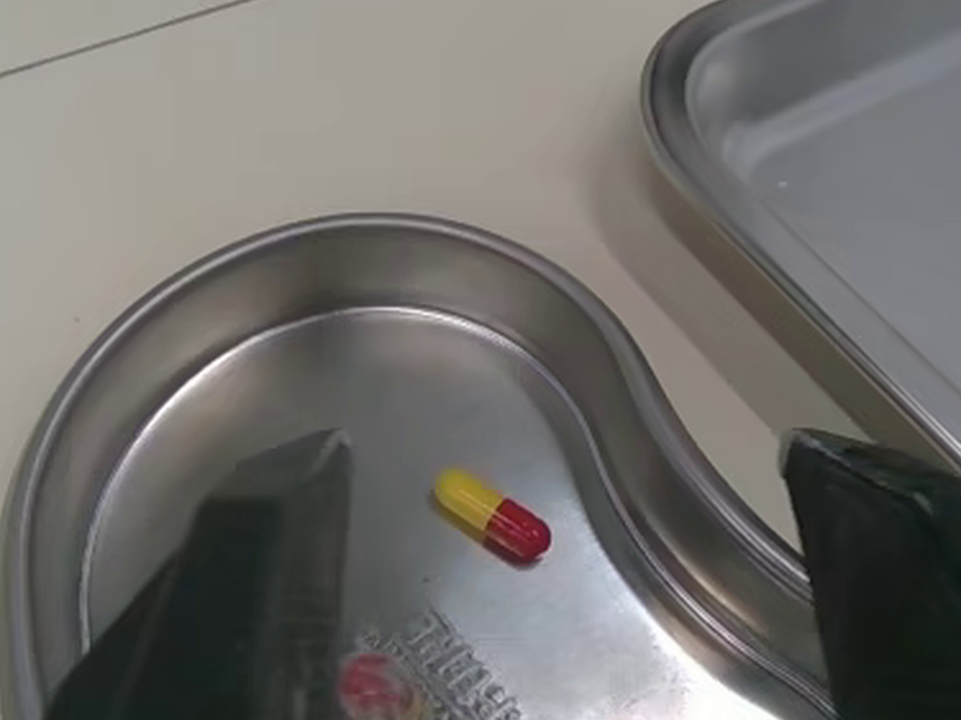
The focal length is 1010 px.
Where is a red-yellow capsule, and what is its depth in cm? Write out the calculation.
Location: (495, 518)
Endpoints: (436, 478), (545, 551)
Span in pixels = sqrt((545 - 436)**2 + (551 - 478)**2) = 131 px
Real span ~ 2.4 cm
Distance = focal length * real span / span in pixels = 1010 * 2.4 / 131 = 18.5 cm
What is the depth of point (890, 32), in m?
0.271
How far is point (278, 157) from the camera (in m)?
0.237
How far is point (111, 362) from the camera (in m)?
0.186
